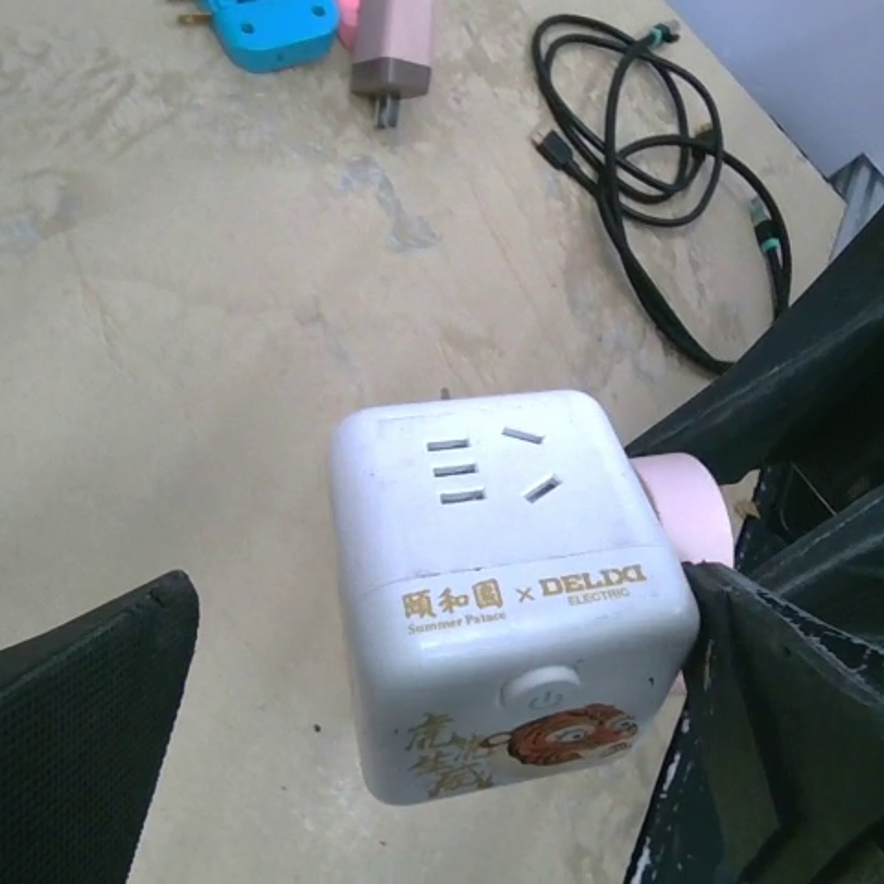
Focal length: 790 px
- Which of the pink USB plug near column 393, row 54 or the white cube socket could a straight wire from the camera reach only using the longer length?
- the pink USB plug
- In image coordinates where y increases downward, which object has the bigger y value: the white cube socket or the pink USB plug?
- the white cube socket
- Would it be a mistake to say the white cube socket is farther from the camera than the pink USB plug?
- yes
